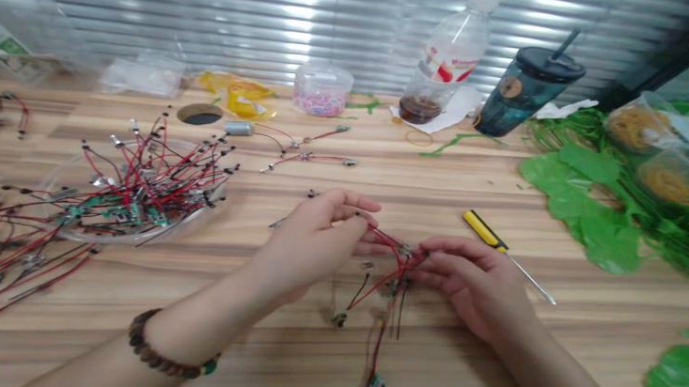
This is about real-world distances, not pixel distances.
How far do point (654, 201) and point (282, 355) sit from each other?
51.8cm

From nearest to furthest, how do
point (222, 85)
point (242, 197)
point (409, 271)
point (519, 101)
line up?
point (409, 271) → point (242, 197) → point (519, 101) → point (222, 85)

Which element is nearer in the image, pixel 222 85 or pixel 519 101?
pixel 519 101

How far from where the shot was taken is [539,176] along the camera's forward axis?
408 millimetres

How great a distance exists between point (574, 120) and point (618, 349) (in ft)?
1.542

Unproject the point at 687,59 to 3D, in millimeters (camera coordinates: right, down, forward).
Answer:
(529, -274, 412)

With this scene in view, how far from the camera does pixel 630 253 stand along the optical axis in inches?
13.76

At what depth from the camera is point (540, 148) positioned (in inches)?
18.48

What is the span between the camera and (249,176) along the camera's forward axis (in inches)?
14.18

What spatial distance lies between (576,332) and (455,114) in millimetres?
395

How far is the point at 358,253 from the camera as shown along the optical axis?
25.5 cm

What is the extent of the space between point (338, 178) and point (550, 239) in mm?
272

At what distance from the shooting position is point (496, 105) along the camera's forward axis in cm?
42.4

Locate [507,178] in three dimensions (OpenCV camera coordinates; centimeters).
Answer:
(22.8, -2.8, 40.5)

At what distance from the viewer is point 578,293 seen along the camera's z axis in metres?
0.313

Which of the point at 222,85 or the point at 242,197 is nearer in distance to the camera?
the point at 242,197

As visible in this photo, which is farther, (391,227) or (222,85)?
(222,85)

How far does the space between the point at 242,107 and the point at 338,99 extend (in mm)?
138

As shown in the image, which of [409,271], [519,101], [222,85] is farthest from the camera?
[222,85]

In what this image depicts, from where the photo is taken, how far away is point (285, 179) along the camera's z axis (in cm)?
36.4

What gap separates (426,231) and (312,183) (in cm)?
15.5

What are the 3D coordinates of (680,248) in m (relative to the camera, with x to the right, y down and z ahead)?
(0.422, 0.091, 0.363)

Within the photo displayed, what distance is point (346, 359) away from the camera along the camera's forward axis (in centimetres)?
25.6
